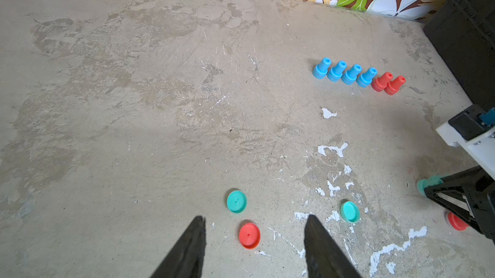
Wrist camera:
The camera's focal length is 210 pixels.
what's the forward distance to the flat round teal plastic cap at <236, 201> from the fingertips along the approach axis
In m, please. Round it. 0.13m forward.
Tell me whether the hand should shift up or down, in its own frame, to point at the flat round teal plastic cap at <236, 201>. Move the gripper down.
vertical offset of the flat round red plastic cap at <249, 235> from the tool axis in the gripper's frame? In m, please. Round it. Go 0.16m down.
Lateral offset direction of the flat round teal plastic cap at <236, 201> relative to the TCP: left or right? Pretty sure it's left.
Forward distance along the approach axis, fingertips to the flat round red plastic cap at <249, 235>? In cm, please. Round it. Approx. 10cm.
